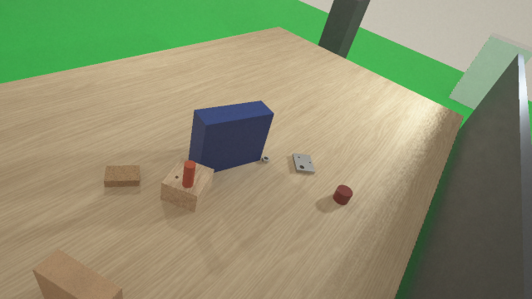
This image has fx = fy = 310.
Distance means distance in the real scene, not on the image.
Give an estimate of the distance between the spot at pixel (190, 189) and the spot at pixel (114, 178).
17cm

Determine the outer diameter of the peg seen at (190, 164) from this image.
2cm

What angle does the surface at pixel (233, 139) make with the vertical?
0 degrees

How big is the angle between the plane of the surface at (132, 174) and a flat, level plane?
0 degrees

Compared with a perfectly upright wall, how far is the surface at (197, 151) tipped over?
0 degrees

